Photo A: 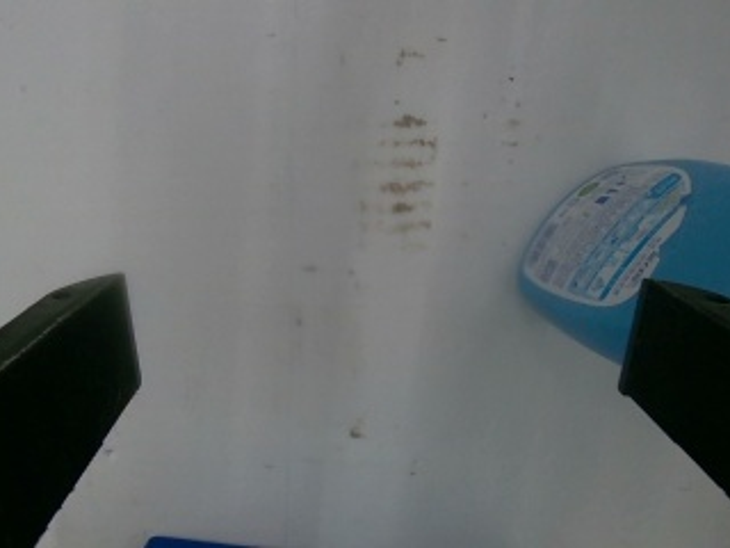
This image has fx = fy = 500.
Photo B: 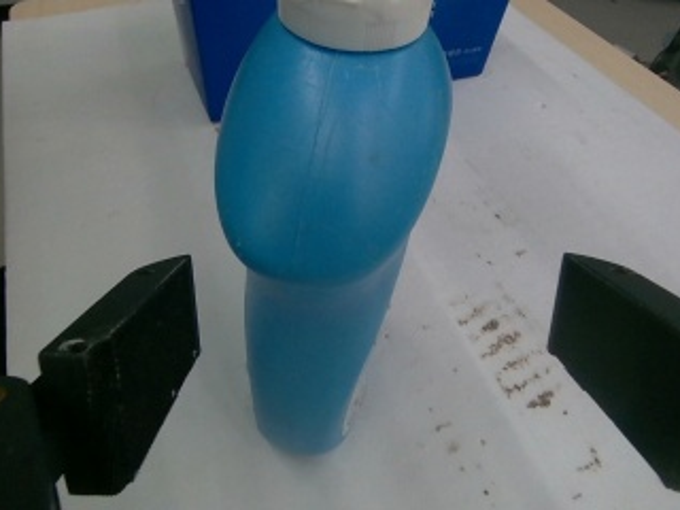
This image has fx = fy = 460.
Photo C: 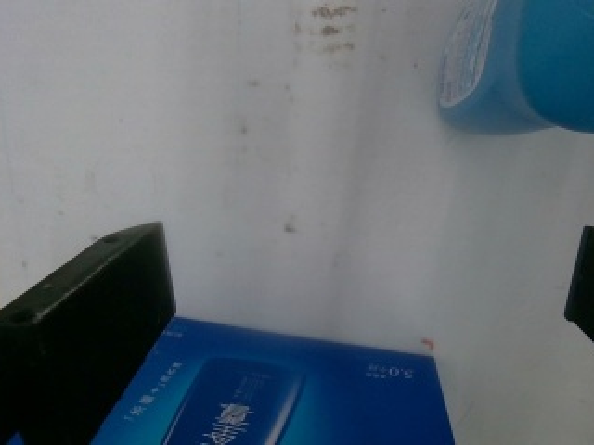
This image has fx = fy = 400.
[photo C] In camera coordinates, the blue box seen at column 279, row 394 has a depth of 9.7 inches.
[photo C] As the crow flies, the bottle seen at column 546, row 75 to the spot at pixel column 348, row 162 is 6.9 inches.
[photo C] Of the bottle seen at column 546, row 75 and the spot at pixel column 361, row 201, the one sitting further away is the spot at pixel column 361, row 201.
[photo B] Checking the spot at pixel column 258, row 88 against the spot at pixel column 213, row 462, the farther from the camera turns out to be the spot at pixel column 213, row 462.
